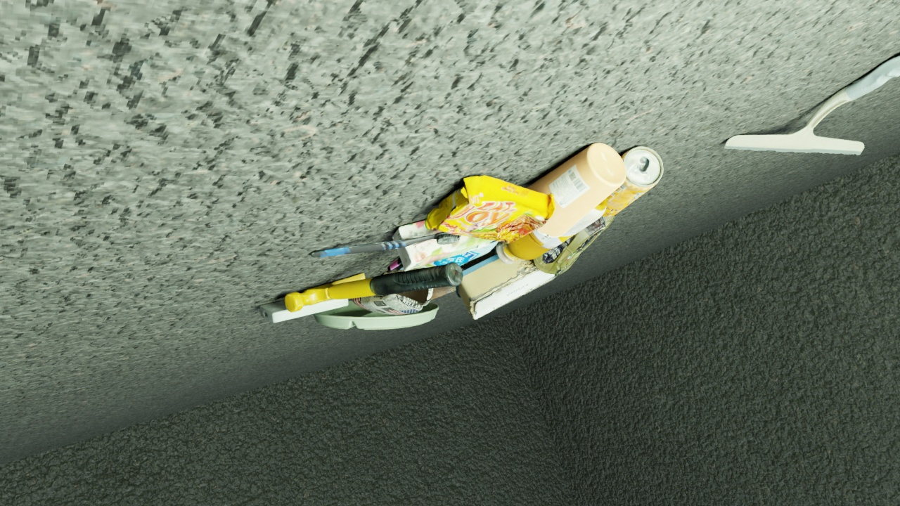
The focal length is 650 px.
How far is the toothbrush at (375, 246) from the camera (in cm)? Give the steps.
Opposite edges: (309, 254), (459, 237)
Actual size across the view ≈ 18.7 cm
Size in the image = √((459 - 309)² + (254 - 237)²) = 151 px
Distance = focal length × actual size / size in the image = 650 × 18.7 / 151 = 80.5 cm
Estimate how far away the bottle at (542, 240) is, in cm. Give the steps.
Opposite edges: (499, 257), (604, 212)
Actual size across the view ≈ 16.6 cm
Size in the image = √((604 - 499)² + (257 - 212)²) = 114 px
Distance = focal length × actual size / size in the image = 650 × 16.6 / 114 = 94.6 cm
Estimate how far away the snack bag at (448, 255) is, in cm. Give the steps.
Opposite edges: (398, 255), (497, 242)
Actual size across the view ≈ 16.0 cm
Size in the image = √((497 - 398)² + (255 - 242)²) = 100 px
Distance = focal length × actual size / size in the image = 650 × 16.0 / 100 = 104.0 cm
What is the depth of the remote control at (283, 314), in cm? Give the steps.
Opposite edges: (265, 317), (346, 299)
Actual size across the view ≈ 13.2 cm
Size in the image = √((346 - 265)² + (317 - 299)²) = 83 px
Distance = focal length × actual size / size in the image = 650 × 13.2 / 83 = 103.4 cm
